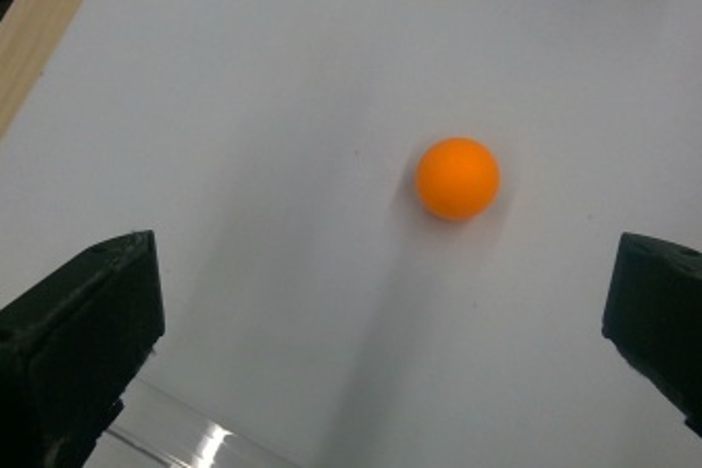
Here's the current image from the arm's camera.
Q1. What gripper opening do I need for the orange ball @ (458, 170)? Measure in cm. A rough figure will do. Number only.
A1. 4

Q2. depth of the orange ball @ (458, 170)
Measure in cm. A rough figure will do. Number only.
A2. 21

